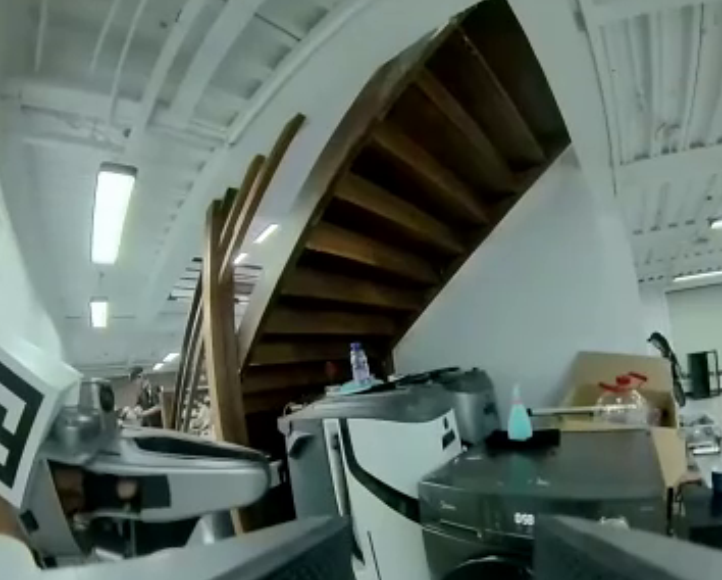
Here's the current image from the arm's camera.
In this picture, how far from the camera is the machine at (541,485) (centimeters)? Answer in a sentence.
I'd say 50 centimeters.

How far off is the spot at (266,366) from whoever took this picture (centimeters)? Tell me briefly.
Estimated at 205 centimeters.

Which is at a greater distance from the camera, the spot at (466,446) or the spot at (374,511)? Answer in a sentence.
The spot at (466,446) is further.

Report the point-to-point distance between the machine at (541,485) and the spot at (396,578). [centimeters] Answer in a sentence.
The distance is about 71 centimeters.

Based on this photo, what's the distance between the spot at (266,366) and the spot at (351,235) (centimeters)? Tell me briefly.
Looks like 104 centimeters.

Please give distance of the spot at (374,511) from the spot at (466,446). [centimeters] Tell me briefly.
Around 71 centimeters.

